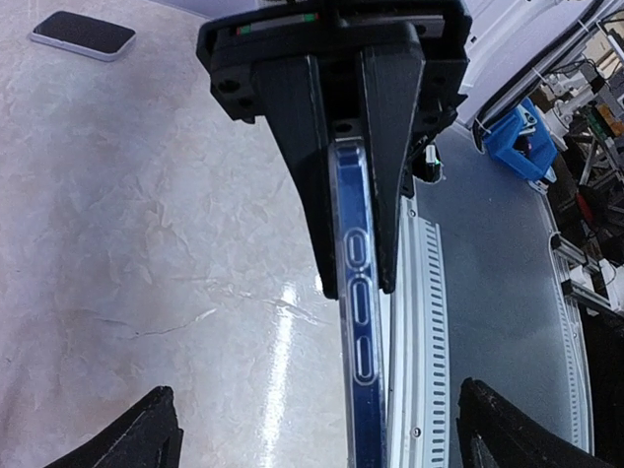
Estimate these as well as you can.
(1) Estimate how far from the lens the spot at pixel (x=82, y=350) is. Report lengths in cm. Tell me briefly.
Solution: The spot at pixel (x=82, y=350) is at a depth of 21.8cm.
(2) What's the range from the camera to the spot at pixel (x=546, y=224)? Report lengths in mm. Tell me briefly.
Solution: The spot at pixel (x=546, y=224) has a depth from the camera of 687mm.
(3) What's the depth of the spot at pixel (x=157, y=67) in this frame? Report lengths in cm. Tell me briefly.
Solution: The camera sees the spot at pixel (x=157, y=67) at a depth of 38.5cm.
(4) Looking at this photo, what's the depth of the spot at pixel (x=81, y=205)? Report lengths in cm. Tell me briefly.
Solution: From the lens, the spot at pixel (x=81, y=205) is about 26.7cm away.
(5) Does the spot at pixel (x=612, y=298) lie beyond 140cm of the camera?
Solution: Nope
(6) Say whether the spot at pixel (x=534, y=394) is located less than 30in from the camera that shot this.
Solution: Yep
